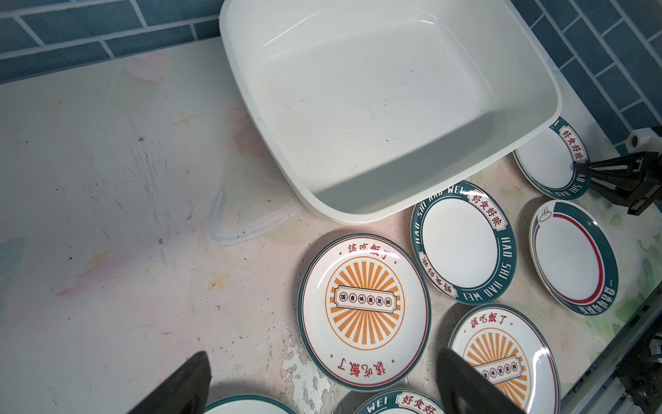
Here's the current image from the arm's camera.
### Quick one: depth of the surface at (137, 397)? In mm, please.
245

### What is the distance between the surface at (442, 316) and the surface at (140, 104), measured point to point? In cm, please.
50.8

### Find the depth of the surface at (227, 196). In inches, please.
12.3

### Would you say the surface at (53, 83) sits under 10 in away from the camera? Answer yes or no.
no

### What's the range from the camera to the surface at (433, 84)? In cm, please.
42.3

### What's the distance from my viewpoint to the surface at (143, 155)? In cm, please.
30.6

